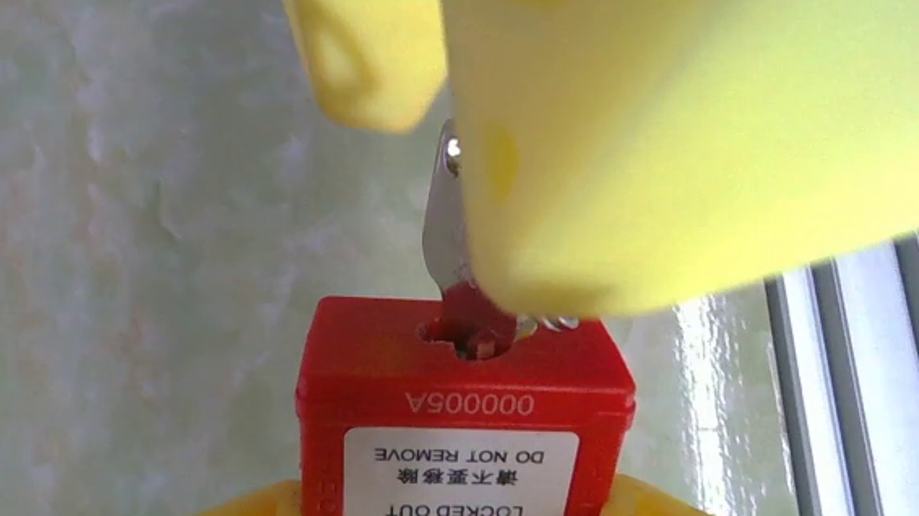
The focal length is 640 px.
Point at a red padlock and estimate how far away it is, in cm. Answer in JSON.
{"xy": [458, 473], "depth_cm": 7.4}
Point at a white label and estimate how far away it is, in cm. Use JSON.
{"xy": [455, 511], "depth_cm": 7.7}
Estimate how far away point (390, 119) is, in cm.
9.7
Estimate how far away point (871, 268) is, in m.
0.215
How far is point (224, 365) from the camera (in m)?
0.223
